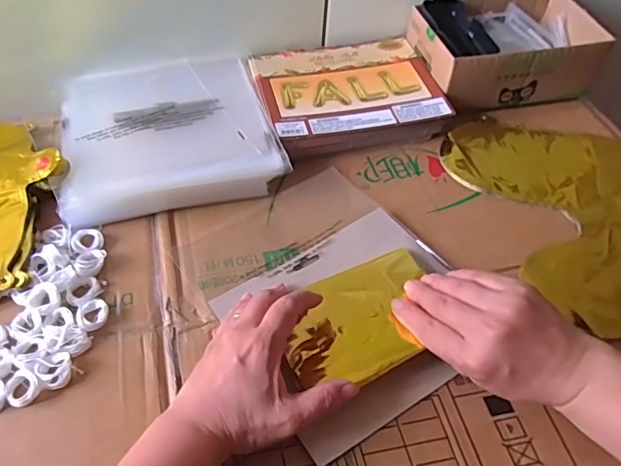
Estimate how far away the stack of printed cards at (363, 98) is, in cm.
58.7
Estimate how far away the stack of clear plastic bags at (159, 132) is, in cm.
55.7
